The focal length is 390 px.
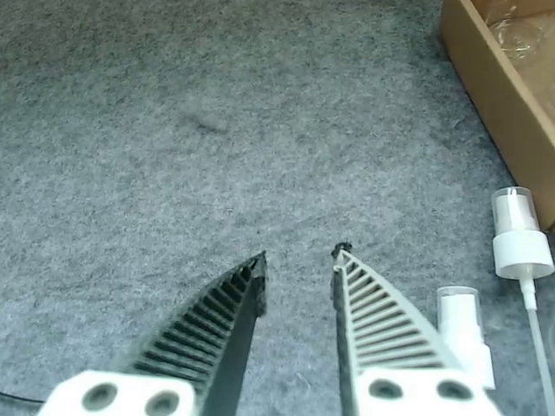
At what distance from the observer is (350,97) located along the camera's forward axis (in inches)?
10.14

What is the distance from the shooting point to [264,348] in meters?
0.195

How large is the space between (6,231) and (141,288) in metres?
0.106

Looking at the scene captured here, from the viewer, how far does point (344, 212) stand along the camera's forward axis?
0.222 m

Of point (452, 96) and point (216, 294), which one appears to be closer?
point (216, 294)

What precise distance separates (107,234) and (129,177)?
0.040 metres

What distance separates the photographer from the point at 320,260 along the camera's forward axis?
21.1 centimetres

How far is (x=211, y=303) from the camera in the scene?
10.8cm

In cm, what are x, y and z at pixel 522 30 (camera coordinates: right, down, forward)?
(15.9, -11.6, 25.6)

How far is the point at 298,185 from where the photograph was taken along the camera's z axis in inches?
9.20

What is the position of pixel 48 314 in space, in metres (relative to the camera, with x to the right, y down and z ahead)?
(-0.128, 0.059, 0.222)

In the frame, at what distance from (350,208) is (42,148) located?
0.218m

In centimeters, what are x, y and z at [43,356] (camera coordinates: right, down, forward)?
(-12.5, 7.9, 21.1)

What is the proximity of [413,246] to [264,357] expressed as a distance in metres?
0.095

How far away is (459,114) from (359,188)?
7.8cm

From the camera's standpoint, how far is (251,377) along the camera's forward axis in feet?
0.625

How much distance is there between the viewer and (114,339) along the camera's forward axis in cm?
20.9

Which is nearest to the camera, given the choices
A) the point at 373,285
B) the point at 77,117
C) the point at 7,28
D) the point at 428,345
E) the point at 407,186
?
the point at 428,345

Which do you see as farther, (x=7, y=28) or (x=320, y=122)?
(x=7, y=28)

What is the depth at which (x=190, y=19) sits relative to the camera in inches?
12.41

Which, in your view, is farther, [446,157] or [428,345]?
[446,157]

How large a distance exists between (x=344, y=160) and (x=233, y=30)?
5.75 inches

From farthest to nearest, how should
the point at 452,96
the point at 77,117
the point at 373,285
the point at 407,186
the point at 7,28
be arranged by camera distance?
the point at 7,28 → the point at 77,117 → the point at 452,96 → the point at 407,186 → the point at 373,285
